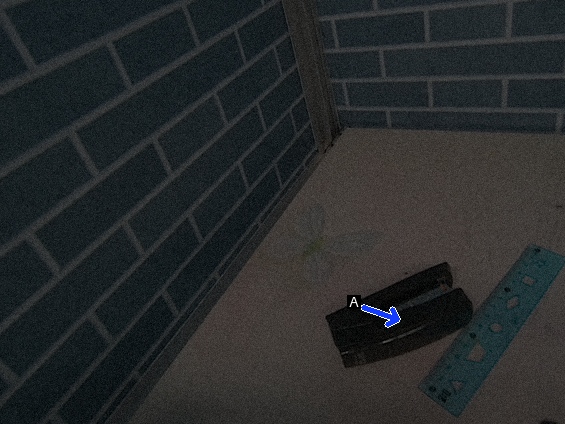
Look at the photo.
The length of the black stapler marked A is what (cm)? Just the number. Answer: 9.8
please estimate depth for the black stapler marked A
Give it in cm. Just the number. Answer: 28.8
